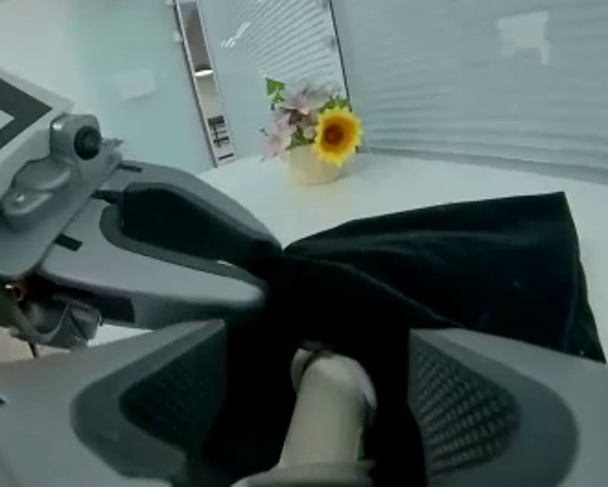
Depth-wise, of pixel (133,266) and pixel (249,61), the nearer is pixel (133,266).
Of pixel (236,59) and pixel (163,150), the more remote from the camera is pixel (163,150).
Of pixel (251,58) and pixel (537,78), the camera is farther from pixel (251,58).
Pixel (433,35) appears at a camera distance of 36 centimeters.
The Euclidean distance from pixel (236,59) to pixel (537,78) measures 114 centimeters.
